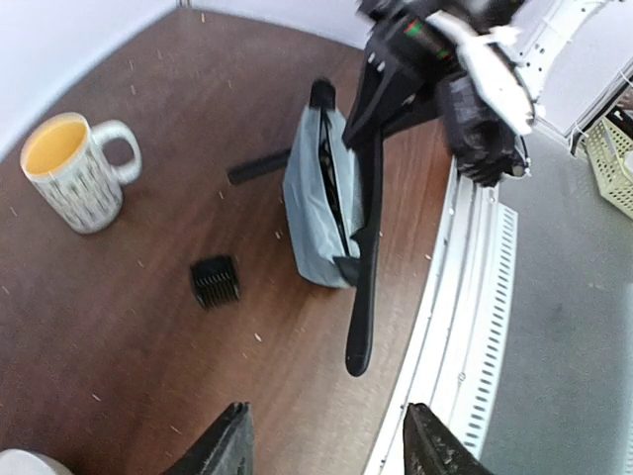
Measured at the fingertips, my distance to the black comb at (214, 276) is 28 cm.
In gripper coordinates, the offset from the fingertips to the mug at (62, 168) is 26 cm left, 5 cm up and 19 cm forward.
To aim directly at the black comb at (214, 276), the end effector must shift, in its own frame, down.
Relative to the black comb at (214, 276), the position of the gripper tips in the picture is lower.
